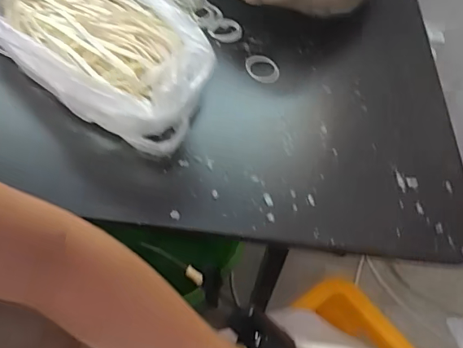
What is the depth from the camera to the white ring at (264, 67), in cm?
66.3
